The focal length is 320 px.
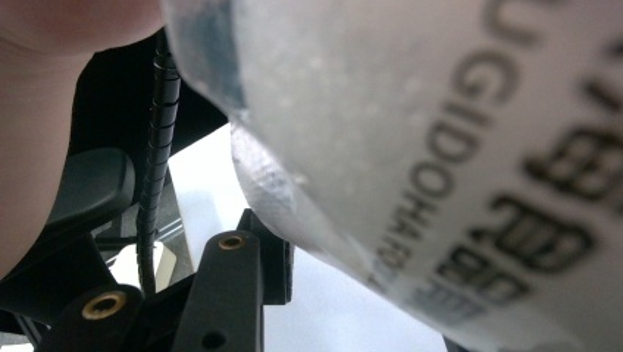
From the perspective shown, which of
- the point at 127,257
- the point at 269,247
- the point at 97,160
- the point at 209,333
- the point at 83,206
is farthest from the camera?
the point at 127,257

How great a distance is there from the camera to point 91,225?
0.233 m

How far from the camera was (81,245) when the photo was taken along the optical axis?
0.956 ft

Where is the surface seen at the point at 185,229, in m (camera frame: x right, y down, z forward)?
(-0.122, 0.053, 0.310)

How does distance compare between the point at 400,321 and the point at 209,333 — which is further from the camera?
the point at 400,321

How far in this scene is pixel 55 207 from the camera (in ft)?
0.764

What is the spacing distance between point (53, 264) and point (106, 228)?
1.297m

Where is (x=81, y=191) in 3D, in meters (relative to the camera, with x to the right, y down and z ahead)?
(-0.176, 0.012, 0.243)

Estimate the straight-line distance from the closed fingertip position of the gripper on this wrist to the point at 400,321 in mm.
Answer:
128

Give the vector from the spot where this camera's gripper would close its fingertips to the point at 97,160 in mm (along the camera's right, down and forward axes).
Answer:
(-192, -19, 160)

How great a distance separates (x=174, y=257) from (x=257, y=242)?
1251 millimetres

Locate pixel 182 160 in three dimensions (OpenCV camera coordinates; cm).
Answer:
(-15.2, -1.8, 38.0)

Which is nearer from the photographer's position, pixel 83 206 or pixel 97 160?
pixel 83 206

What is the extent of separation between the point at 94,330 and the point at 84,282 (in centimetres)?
31.3

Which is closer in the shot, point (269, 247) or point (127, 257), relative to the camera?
point (269, 247)

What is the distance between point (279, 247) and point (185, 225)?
24.9 cm

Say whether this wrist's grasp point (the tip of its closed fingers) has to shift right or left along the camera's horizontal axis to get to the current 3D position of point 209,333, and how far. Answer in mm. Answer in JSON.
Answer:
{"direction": "left", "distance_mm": 27}

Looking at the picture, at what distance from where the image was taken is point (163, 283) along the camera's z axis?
1101 mm

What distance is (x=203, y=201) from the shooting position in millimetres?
325

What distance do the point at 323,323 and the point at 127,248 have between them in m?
1.199

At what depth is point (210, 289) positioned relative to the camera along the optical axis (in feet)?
0.222

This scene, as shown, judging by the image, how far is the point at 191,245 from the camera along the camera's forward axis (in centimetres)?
29.3

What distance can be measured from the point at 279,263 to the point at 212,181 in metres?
0.268

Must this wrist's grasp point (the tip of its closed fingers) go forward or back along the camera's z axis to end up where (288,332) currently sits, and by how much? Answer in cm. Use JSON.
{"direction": "forward", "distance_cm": 10.3}

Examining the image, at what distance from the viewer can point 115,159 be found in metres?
0.271

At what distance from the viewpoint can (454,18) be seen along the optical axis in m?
0.040

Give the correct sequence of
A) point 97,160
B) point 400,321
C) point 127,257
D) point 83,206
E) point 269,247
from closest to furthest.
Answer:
point 269,247, point 400,321, point 83,206, point 97,160, point 127,257
